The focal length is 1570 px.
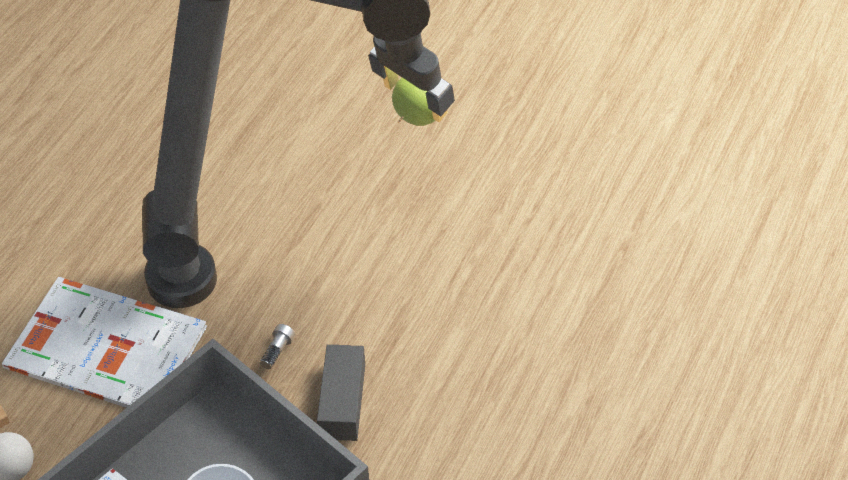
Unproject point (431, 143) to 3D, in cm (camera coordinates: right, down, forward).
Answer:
(1.2, -15.3, 248.5)

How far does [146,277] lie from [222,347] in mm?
206

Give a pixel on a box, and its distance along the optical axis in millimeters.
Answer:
(342, 391), 2135 millimeters

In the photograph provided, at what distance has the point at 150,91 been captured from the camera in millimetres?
2568

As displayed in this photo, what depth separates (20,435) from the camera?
2.099 metres

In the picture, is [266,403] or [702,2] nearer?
[266,403]

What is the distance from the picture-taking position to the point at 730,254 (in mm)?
2334

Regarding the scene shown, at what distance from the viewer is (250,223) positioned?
2.387m

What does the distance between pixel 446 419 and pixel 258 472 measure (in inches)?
10.51

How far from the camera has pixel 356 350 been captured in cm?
217.7

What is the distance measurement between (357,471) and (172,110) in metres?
0.522

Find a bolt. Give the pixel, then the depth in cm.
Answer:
(277, 345), 221.4 cm

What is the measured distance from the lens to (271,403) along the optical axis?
6.950ft

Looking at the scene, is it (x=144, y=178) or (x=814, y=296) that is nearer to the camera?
(x=814, y=296)

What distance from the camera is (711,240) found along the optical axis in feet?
7.714

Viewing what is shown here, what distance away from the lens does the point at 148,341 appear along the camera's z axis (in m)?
2.238

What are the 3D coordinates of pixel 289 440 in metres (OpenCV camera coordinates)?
(-0.184, 0.274, 2.140)

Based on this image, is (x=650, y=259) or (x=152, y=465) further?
(x=650, y=259)

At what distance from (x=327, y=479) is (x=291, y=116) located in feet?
2.224
